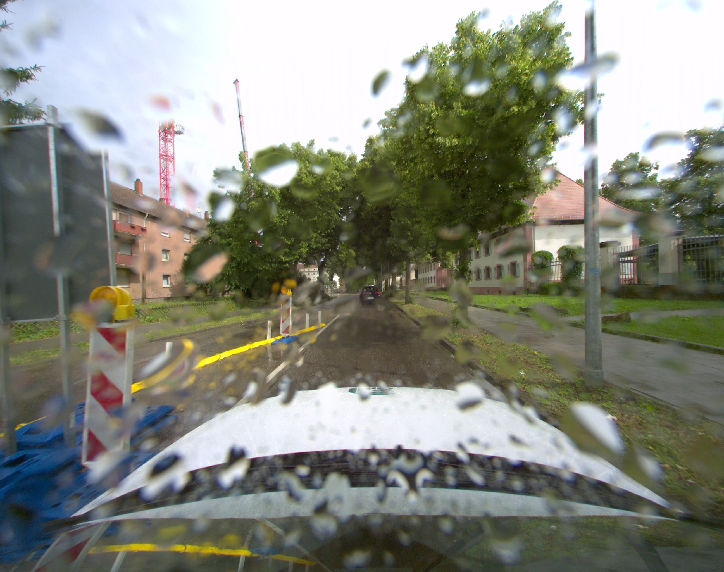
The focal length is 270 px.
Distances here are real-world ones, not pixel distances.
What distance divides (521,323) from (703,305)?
309 inches

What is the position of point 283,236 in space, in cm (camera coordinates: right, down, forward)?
(-555, -312, 1788)

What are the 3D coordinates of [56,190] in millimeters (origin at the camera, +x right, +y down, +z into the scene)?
(-2722, -806, 2369)

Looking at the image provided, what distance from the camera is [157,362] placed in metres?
2.46

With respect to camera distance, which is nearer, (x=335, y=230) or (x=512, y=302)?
(x=512, y=302)

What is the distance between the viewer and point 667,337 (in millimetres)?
5553

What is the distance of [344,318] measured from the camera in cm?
1235

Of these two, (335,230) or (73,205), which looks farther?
(335,230)

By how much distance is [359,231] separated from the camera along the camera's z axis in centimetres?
3467

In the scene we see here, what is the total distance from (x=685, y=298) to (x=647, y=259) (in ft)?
9.78

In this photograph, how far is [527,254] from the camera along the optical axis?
25.9 m

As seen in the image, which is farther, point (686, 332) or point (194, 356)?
point (686, 332)

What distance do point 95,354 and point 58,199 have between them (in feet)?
4.46

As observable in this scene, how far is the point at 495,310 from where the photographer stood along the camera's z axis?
42.0 feet

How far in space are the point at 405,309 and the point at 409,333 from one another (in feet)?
23.4

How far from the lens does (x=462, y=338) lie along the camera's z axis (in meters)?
6.91

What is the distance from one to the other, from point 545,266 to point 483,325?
64.1 ft

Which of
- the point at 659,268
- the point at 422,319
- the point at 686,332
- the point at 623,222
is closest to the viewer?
the point at 686,332

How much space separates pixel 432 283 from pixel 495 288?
1278 inches

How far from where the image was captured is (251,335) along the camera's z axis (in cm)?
733

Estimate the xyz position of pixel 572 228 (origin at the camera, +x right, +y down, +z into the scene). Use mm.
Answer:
(19524, -5296, 25735)

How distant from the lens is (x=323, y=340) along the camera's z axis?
7.59 metres

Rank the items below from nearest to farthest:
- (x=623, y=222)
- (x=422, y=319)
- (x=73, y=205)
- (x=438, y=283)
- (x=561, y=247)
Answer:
1. (x=73, y=205)
2. (x=422, y=319)
3. (x=561, y=247)
4. (x=623, y=222)
5. (x=438, y=283)
